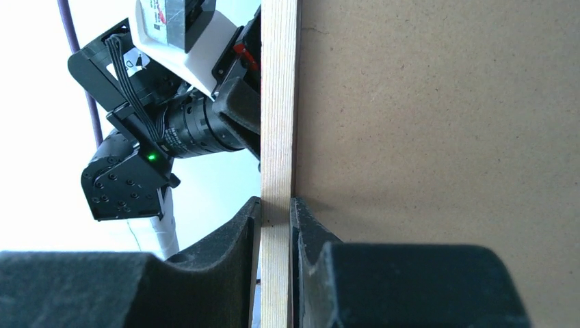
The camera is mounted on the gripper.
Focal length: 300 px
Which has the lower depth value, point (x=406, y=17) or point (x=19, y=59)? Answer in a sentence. The nearer one is point (x=406, y=17).
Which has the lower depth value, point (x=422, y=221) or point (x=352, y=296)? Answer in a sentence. The nearer one is point (x=352, y=296).
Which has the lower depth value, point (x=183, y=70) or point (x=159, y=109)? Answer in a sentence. The nearer one is point (x=183, y=70).
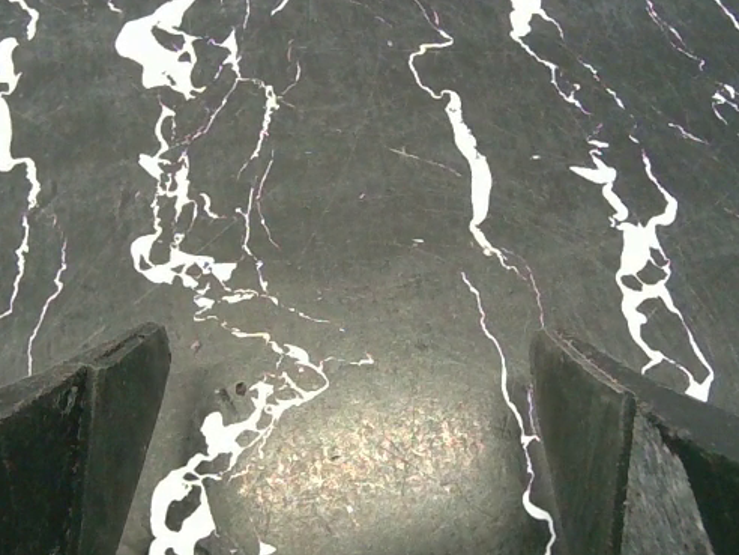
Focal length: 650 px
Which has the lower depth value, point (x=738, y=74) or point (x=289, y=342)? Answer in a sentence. The nearer one is point (x=289, y=342).
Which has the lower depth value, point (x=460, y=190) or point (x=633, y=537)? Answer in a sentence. The nearer one is point (x=633, y=537).
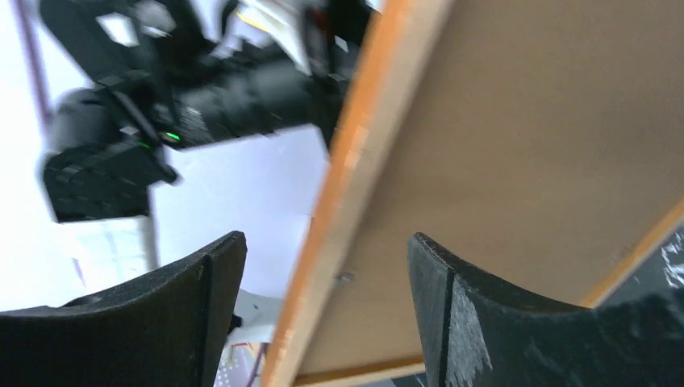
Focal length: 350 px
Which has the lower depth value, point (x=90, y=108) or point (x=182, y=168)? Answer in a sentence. The nearer one is point (x=90, y=108).
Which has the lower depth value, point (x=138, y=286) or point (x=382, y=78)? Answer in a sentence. The nearer one is point (x=138, y=286).
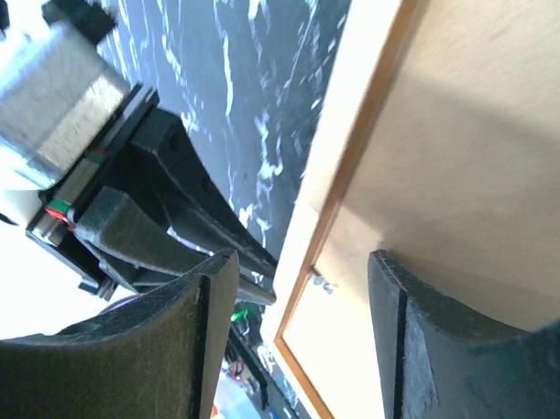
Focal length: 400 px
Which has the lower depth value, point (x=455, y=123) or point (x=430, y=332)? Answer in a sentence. The nearer one is point (x=430, y=332).
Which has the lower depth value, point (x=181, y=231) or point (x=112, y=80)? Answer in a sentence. The nearer one is point (x=112, y=80).
